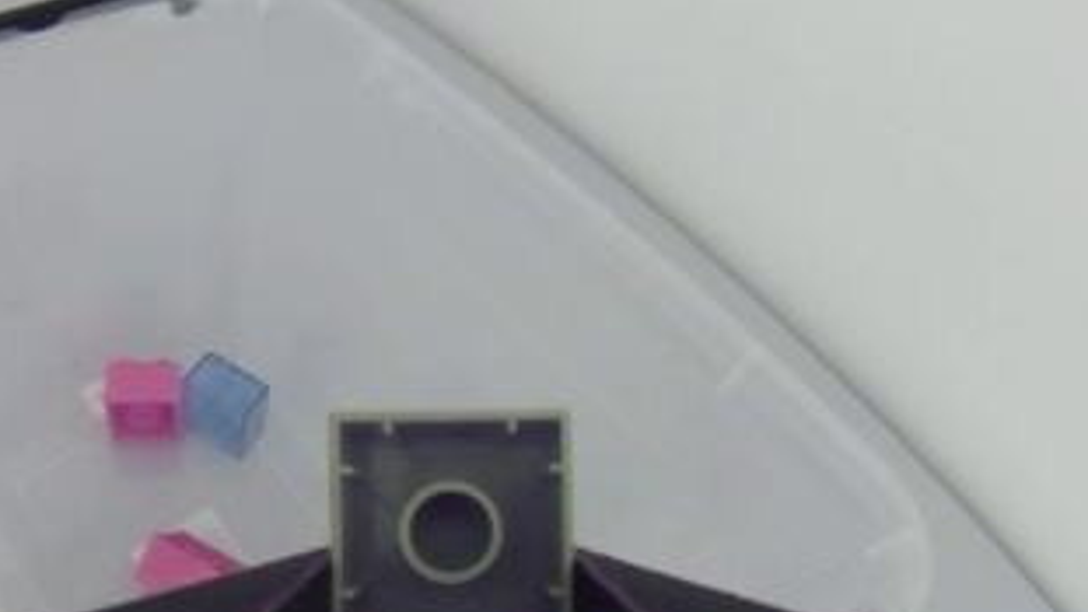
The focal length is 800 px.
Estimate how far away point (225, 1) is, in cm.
24.4
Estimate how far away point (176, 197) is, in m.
0.286
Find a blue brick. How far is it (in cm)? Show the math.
Location: (225, 396)
Opposite edges: (188, 383), (264, 426)
Span in pixels = √((264 - 188)² + (426 - 383)²) = 87 px
Physical span ≈ 3.6 cm
Depth = focal length · physical span / span in pixels = 800 · 3.6 / 87 = 33.1 cm
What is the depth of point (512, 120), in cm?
55.7
